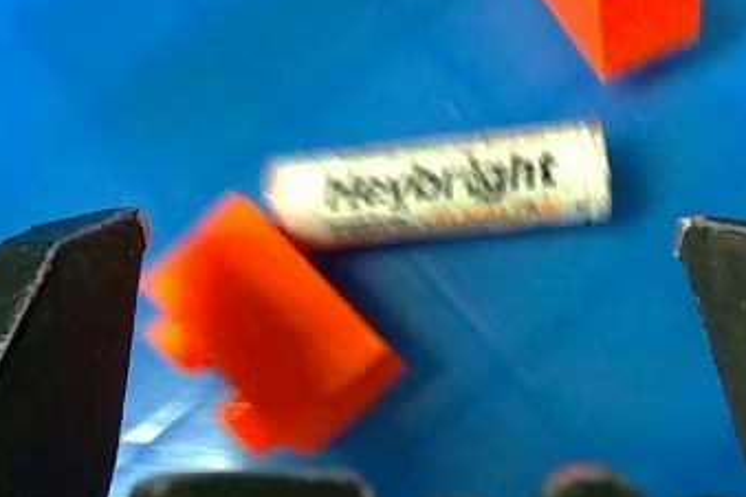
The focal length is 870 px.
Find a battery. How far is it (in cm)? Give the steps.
Location: (520, 177)
Edges: (270, 205), (609, 169)
Size in pixels = √((609 − 270)² + (205 − 169)²) = 341 px
Actual size ≈ 4.7 cm
Distance = focal length × actual size / size in pixels = 870 × 4.7 / 341 = 12.0 cm
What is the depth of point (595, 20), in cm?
11.8
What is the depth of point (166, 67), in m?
0.15
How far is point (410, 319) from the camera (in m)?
0.12
